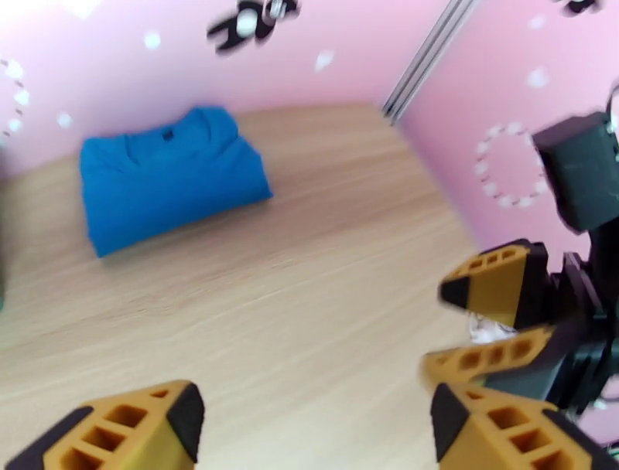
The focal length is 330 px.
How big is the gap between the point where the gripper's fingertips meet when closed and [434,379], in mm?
63

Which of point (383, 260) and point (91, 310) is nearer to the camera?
point (91, 310)

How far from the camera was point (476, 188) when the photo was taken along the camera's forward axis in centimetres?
62.0

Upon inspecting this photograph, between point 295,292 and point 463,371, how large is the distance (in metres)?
0.304

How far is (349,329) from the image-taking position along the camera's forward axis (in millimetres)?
409

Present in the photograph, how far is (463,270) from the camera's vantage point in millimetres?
194

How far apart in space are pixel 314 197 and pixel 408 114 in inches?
15.04

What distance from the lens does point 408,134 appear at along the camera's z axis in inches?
28.47

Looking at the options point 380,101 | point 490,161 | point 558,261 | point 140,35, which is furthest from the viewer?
point 380,101

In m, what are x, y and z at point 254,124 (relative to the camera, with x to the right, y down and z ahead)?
(-0.103, -0.204, 0.530)

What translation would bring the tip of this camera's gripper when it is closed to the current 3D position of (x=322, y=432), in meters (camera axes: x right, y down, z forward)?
(0.008, 0.175, 0.243)

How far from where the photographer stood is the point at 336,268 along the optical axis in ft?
1.465

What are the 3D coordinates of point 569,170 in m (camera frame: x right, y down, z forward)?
(0.100, -0.028, 0.094)

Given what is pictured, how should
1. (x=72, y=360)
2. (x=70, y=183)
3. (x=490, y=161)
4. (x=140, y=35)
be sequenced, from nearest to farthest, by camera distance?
1. (x=72, y=360)
2. (x=140, y=35)
3. (x=70, y=183)
4. (x=490, y=161)

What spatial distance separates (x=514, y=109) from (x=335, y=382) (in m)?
0.562

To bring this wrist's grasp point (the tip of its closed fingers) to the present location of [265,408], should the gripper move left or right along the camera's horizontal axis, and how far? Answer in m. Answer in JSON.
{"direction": "left", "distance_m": 0.057}

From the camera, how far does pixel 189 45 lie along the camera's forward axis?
1.201 ft

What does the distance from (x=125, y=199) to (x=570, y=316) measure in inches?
16.91

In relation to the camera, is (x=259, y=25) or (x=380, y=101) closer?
(x=259, y=25)

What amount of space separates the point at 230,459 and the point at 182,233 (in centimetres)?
28.4

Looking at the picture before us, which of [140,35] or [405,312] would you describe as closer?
[140,35]

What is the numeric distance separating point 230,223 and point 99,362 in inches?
9.97

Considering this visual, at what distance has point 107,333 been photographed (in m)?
0.304

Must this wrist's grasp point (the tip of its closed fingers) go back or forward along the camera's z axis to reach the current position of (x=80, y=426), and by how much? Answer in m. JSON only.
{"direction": "back", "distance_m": 0.039}

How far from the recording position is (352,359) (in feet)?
1.280

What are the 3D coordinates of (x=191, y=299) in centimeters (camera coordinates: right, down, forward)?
(-14.4, 6.8, 36.1)

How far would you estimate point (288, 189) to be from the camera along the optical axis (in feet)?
1.592
